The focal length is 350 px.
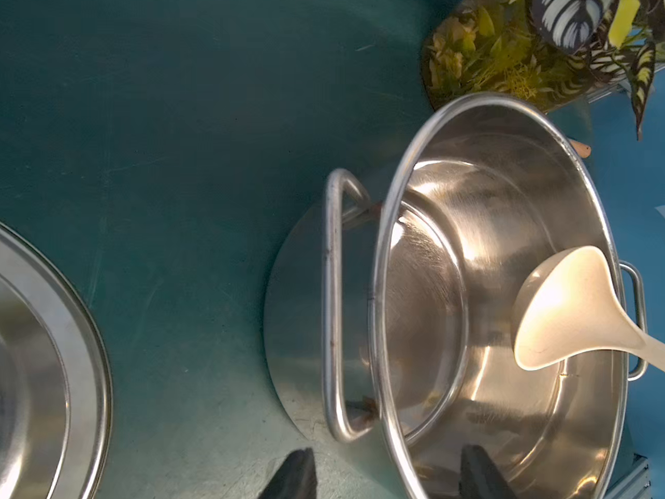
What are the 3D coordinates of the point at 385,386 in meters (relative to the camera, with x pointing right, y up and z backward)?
(0.022, -0.051, -0.136)

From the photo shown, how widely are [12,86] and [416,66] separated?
341 millimetres

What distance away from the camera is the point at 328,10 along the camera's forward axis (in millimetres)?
344

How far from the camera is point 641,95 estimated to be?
0.739ft

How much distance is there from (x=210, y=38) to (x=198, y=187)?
11.4cm

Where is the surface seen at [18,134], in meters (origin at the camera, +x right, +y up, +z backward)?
(-0.178, 0.063, -0.236)

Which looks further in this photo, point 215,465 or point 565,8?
point 215,465

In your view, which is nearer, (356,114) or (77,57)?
(77,57)

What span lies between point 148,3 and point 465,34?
0.918ft

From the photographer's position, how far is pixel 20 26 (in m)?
0.241

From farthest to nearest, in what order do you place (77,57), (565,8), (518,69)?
(518,69) → (77,57) → (565,8)

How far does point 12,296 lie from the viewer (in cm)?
22.3

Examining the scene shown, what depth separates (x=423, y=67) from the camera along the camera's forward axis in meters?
0.391

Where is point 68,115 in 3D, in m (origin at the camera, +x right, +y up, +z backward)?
(-0.160, 0.078, -0.247)

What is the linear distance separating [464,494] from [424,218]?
306mm

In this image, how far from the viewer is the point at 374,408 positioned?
0.139 m

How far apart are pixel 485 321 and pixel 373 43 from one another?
0.310 metres

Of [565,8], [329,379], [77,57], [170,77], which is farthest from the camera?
[170,77]

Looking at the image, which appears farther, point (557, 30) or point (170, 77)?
point (170, 77)

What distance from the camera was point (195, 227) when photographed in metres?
0.272

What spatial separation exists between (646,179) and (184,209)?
76.8cm

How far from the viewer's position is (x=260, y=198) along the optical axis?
0.969 ft

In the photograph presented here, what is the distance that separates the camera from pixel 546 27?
0.716 feet
